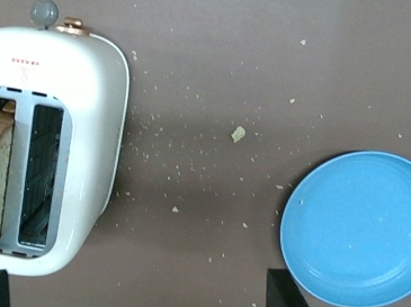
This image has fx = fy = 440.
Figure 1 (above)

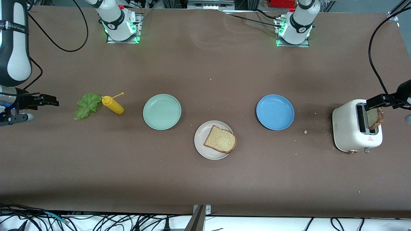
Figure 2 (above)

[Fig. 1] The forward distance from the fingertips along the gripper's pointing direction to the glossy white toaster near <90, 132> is 8.3 inches.
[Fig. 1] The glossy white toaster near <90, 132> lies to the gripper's left.
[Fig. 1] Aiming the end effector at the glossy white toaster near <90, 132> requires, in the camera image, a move up.
